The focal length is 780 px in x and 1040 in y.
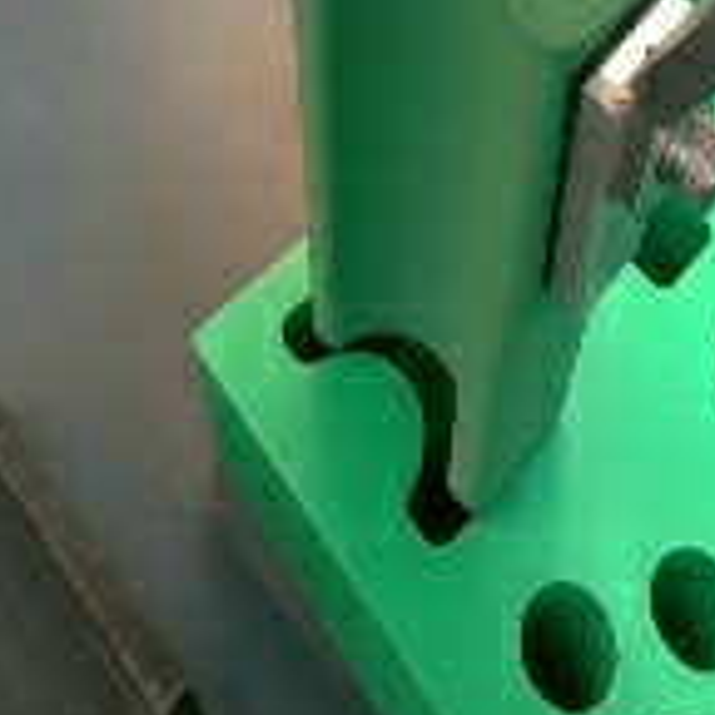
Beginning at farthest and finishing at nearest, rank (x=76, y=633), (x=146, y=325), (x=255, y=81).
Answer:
(x=255, y=81)
(x=146, y=325)
(x=76, y=633)

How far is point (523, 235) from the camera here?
12.3cm

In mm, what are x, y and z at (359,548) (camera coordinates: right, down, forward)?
(1, 32, 177)

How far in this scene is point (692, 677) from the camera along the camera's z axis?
0.17m

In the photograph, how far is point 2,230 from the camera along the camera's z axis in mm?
274

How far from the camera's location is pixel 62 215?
0.28m

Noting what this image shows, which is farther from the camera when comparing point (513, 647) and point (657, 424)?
point (657, 424)

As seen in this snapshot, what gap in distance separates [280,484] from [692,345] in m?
0.11

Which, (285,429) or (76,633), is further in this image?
(76,633)

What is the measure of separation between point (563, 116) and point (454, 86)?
0.04 metres

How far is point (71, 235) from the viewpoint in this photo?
0.27 metres

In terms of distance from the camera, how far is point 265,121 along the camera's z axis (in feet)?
0.98

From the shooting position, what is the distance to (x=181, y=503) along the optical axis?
233 mm

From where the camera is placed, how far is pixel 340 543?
178mm

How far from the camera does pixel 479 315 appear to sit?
143 mm

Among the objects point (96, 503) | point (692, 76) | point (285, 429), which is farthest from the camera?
point (96, 503)

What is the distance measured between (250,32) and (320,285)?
172 mm

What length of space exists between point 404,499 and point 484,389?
39 mm

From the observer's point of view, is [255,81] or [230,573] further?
[255,81]

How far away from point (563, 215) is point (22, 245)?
0.696ft

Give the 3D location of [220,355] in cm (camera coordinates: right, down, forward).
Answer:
(-3.4, -0.1, 19.7)

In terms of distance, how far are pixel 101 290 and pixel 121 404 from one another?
35 millimetres

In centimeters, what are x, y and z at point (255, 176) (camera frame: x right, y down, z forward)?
(-3.7, -5.0, 28.6)
